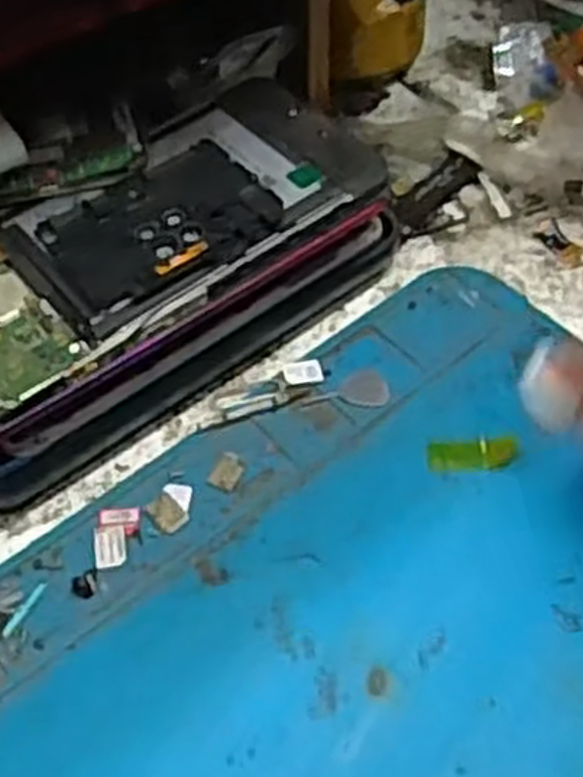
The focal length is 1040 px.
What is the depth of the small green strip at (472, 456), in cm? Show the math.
Endpoints: (426, 457), (518, 452)
Real size ≈ 2.8 cm
Size in the image = √((518 − 426)² + (457 − 452)²) = 92 px
Distance from the camera = focal length × real size / size in the image = 1040 × 2.8 / 92 = 31.7 cm
